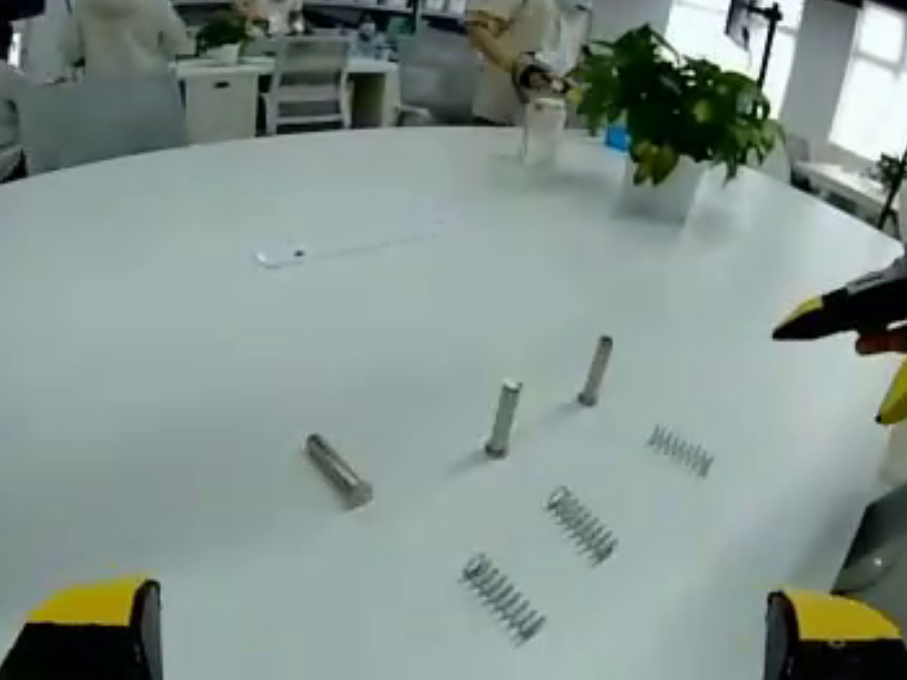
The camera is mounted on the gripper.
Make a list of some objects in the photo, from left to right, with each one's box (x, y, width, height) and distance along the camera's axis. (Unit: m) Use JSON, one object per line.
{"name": "white chair", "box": [21, 72, 168, 104], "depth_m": 0.937}
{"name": "white desk", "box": [176, 57, 222, 85], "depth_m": 2.515}
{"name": "green potted plant", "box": [196, 13, 55, 52], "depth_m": 2.848}
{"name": "white chair", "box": [264, 36, 87, 98], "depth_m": 2.812}
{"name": "metal cylindrical pin", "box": [305, 434, 67, 73], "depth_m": 0.313}
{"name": "gray mesh chair", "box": [395, 28, 86, 96], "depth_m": 2.517}
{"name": "metal spring", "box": [460, 553, 85, 91], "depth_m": 0.283}
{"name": "metal cylindrical pin", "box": [483, 380, 39, 78], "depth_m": 0.341}
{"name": "metal spring", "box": [545, 486, 73, 80], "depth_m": 0.329}
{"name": "green potted plant", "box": [574, 26, 204, 194], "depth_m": 0.806}
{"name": "metal spring", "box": [646, 424, 67, 54], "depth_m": 0.396}
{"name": "white desk", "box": [798, 163, 88, 59], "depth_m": 2.695}

